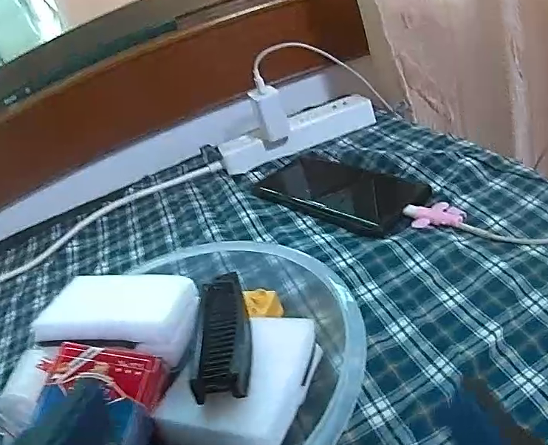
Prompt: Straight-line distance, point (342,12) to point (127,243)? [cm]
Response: 41.8

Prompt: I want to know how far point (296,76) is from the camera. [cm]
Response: 60.6

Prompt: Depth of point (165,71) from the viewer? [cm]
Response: 55.1

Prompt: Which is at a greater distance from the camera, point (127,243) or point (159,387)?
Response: point (127,243)

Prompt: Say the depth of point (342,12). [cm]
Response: 57.9

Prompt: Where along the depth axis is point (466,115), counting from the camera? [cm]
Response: 57.5

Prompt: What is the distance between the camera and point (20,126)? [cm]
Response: 51.9

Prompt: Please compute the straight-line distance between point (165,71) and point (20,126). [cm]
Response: 20.5

